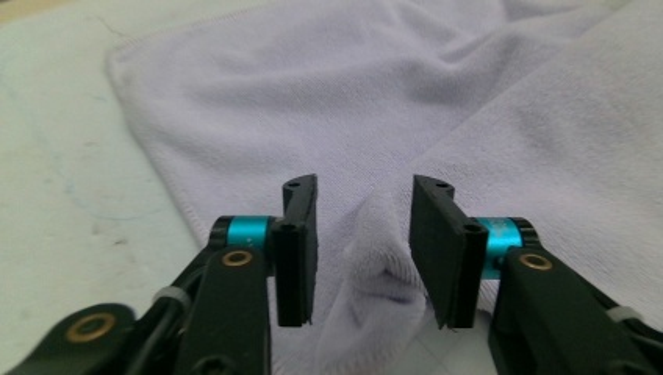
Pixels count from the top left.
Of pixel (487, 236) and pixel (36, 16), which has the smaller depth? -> Pixel (487, 236) is nearer.
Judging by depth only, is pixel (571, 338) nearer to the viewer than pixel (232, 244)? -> Yes
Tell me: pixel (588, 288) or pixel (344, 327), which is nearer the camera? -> Going with pixel (588, 288).
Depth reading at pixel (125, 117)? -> 7.5in from the camera.
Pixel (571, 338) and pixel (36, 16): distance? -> ~13.5in
